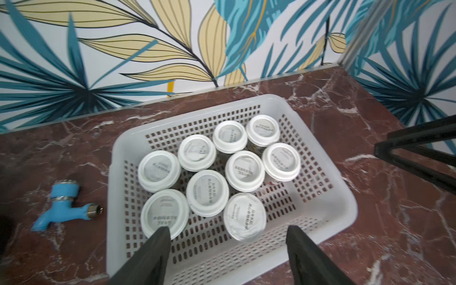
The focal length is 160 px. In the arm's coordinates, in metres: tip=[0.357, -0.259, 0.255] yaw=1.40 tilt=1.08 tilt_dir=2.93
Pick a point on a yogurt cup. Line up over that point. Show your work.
Yogurt cup: pixel (208, 190)
Spot straight below the gripper: (217, 250)
Error right in the picture ≈ -0.020 m
Error up in the picture ≈ 0.079 m
Picture right, in the arm's axes = (cos(yaw), sin(yaw)) = (cos(1.40), sin(1.40)) = (0.170, 0.985)
Picture up, in the arm's axes = (-sin(yaw), cos(yaw)) = (-0.985, 0.170)
Move = error right × picture right + error up × picture up = -0.020 × (0.170, 0.985) + 0.079 × (-0.985, 0.170) = (-0.081, -0.006) m
Target = tip + move = (0.357, -0.259) + (-0.081, -0.006) = (0.276, -0.265) m
Length of the move = √((-0.081)² + (-0.006)²) = 0.081 m
Lined up to begin with (within 0.02 m)? 0.081 ≥ 0.02, so no
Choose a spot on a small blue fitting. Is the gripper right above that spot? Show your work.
Small blue fitting: pixel (60, 213)
Spot straight below the gripper: (217, 250)
Error right in the picture ≈ -0.291 m
Error up in the picture ≈ 0.053 m
Picture right, in the arm's axes = (cos(yaw), sin(yaw)) = (cos(1.40), sin(1.40)) = (0.170, 0.985)
Picture up, in the arm's axes = (-sin(yaw), cos(yaw)) = (-0.985, 0.170)
Move = error right × picture right + error up × picture up = -0.291 × (0.170, 0.985) + 0.053 × (-0.985, 0.170) = (-0.102, -0.278) m
Target = tip + move = (0.357, -0.259) + (-0.102, -0.278) = (0.255, -0.537) m
Length of the move = √((-0.102)² + (-0.278)²) = 0.296 m
Lined up (within 0.02 m)? 0.296 ≥ 0.02, so no
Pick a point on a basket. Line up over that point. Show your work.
Basket: pixel (312, 202)
Spot straight below the gripper: (217, 250)
Error right in the picture ≈ 0.177 m
Error up in the picture ≈ 0.071 m
Picture right, in the arm's axes = (cos(yaw), sin(yaw)) = (cos(1.40), sin(1.40)) = (0.170, 0.985)
Picture up, in the arm's axes = (-sin(yaw), cos(yaw)) = (-0.985, 0.170)
Move = error right × picture right + error up × picture up = 0.177 × (0.170, 0.985) + 0.071 × (-0.985, 0.170) = (-0.040, 0.186) m
Target = tip + move = (0.357, -0.259) + (-0.040, 0.186) = (0.317, -0.073) m
Length of the move = √((-0.040)² + 0.186²) = 0.190 m
Lined up to begin with (within 0.02 m)? 0.190 ≥ 0.02, so no
